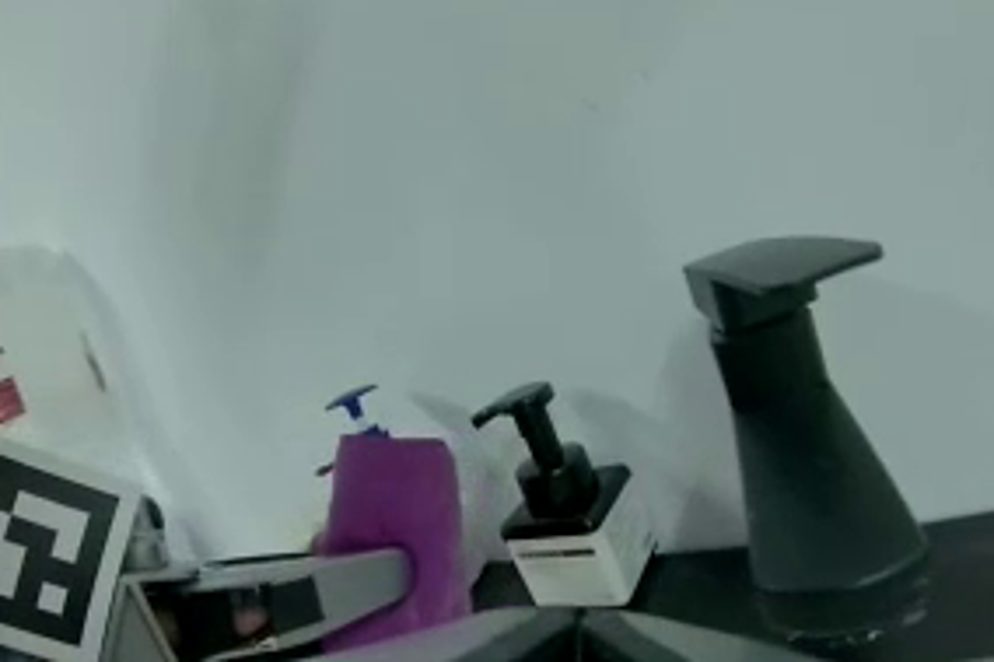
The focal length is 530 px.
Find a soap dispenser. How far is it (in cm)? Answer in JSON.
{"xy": [582, 541], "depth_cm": 29.2}
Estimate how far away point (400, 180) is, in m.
0.341
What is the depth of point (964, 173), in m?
0.209
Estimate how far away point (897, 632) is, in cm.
20.9
